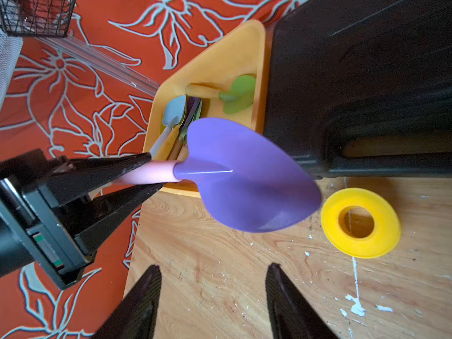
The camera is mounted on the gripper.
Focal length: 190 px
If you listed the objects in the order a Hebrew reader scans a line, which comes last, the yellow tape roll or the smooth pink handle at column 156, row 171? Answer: the smooth pink handle
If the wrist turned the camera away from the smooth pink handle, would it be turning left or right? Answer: right
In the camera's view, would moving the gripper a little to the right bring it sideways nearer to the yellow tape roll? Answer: yes
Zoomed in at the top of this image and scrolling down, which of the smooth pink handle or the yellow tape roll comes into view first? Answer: the smooth pink handle
